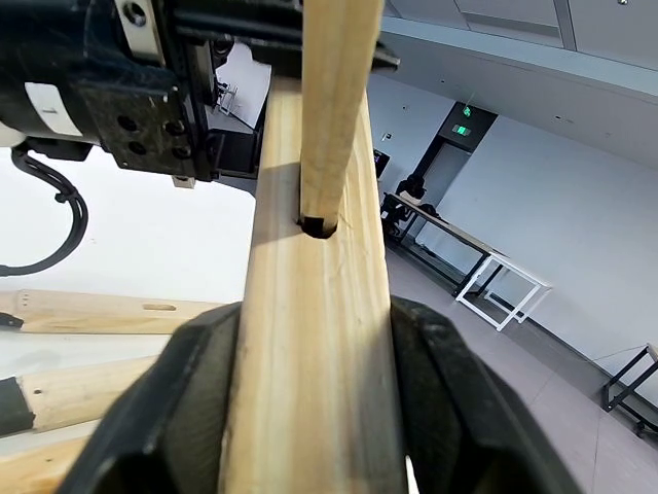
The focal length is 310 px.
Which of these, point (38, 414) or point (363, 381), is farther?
point (38, 414)

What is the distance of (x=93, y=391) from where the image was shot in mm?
232

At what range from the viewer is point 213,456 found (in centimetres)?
6.6

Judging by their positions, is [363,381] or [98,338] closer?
[363,381]

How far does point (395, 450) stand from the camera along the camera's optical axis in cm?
6.9

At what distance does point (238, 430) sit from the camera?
2.73 inches

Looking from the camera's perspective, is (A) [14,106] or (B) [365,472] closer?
(B) [365,472]

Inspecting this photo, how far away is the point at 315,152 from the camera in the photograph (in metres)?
0.072

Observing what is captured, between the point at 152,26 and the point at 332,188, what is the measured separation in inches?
3.30

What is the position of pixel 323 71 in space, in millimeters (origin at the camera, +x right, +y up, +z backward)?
(0, 38, -61)

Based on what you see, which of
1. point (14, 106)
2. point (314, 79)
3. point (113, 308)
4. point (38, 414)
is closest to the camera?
point (314, 79)

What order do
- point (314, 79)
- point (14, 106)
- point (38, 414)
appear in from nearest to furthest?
point (314, 79)
point (14, 106)
point (38, 414)

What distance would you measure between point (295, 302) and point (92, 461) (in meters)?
0.051

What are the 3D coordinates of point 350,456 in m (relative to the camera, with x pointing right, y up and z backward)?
(0.005, -0.041, -0.068)

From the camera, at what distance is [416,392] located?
69mm

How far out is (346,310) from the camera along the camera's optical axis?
8.5 cm

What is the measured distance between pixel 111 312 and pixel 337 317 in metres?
0.293

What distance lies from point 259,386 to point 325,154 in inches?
2.22

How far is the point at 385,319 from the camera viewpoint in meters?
0.085

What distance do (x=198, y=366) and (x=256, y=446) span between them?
0.073 feet

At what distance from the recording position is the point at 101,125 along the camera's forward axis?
0.120m

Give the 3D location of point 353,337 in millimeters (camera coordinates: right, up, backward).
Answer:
(7, -18, -81)

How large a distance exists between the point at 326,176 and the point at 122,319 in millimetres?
295
